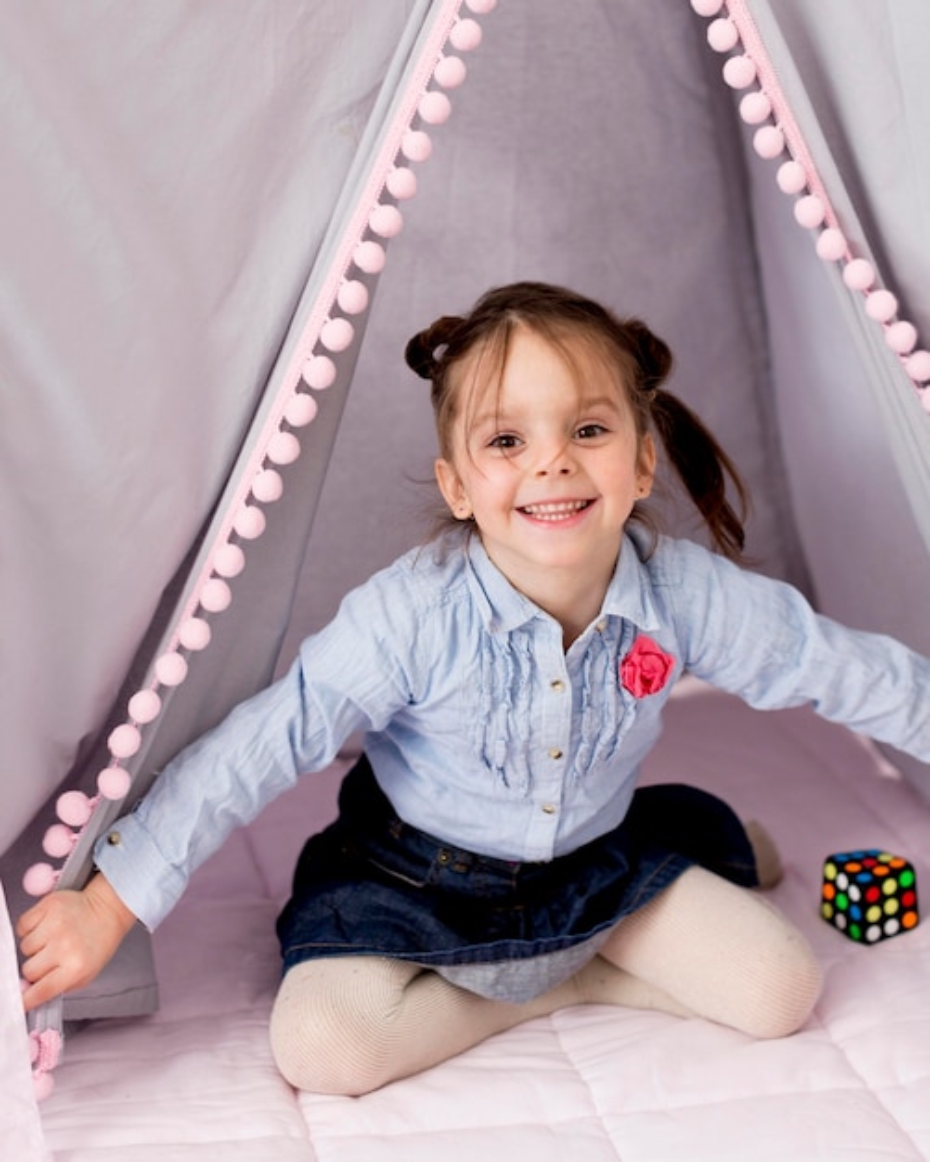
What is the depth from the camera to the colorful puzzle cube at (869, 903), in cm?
159.5
